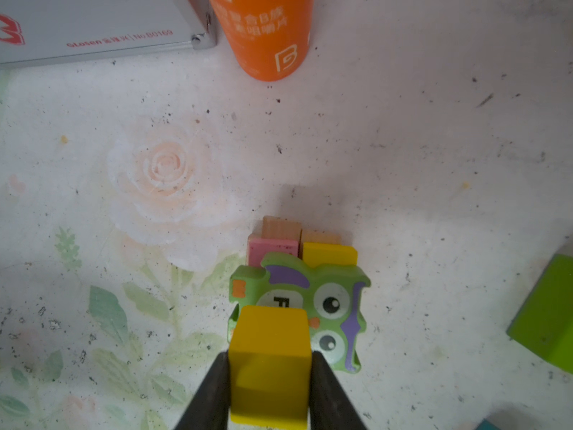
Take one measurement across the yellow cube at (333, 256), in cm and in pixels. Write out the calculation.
True size ≈ 3.1 cm
Edges: (302, 254), (357, 258)
Apparent size = √((357 - 302)² + (258 - 254)²) = 55 px
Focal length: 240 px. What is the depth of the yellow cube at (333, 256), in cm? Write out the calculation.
Depth = focal length × true size / apparent size = 240 × 3.1 / 55 = 13.5 cm
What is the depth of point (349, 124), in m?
0.164
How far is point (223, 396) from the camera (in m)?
0.076
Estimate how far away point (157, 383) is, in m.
0.210
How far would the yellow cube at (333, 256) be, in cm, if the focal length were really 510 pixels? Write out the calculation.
Depth = focal length × true size / apparent size = 510 × 3.1 / 55 = 28.7 cm
